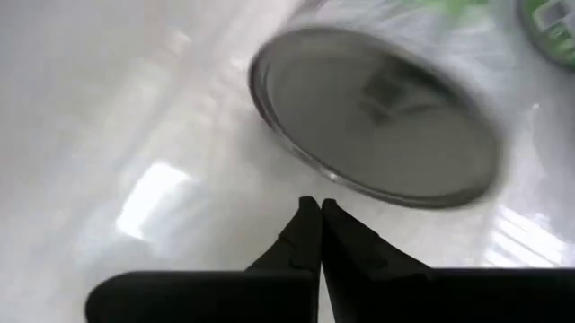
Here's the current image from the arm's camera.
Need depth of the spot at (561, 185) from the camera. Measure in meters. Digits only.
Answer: 0.190
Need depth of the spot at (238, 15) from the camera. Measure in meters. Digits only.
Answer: 0.156
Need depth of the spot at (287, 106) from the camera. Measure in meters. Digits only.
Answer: 0.149
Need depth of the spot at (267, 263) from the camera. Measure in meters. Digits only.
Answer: 0.061
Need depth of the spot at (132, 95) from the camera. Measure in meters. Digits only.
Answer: 0.135
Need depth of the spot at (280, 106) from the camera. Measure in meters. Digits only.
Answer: 0.149
